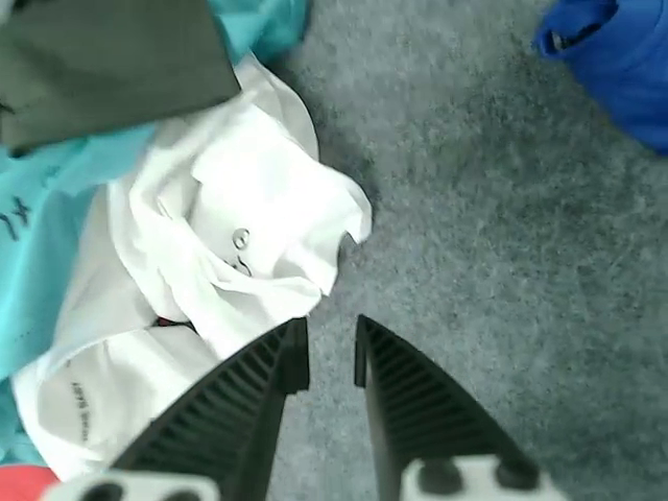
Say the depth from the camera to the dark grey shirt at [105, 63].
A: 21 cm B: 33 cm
A
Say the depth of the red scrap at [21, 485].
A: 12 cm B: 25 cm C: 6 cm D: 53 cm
B
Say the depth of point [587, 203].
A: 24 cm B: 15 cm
A
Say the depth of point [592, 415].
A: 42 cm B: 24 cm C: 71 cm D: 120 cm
B
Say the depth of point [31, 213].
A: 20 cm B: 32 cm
A
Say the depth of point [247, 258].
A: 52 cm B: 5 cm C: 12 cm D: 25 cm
D
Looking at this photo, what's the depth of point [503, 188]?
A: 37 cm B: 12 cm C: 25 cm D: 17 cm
C
